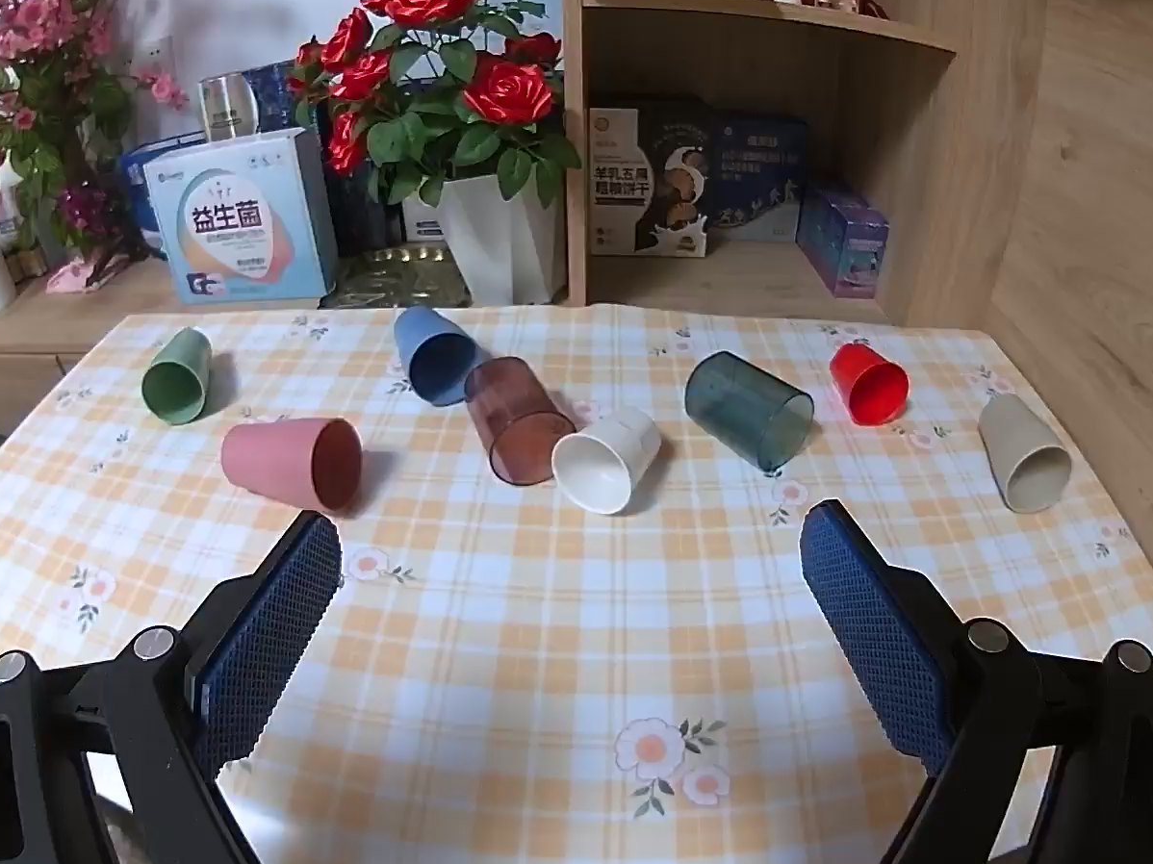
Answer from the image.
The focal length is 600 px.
(1) Between the white cup at column 599, row 467 and the small red cup at column 871, row 384, which is at greater depth?
Solution: That's the small red cup.
(2) Camera-to-light blue box at column 240, row 206 range? Use meters.
Solution: Roughly 0.720 m from the viewpoint.
(3) Looking at the white cup at column 599, row 467, how wide is it? Use meters.
Solution: 0.060 m wide.
(4) Do you think the green cup at column 176, row 380 or the beige cup at column 1032, row 467 is closer to the camera?
Solution: Pretty sure it's the beige cup.
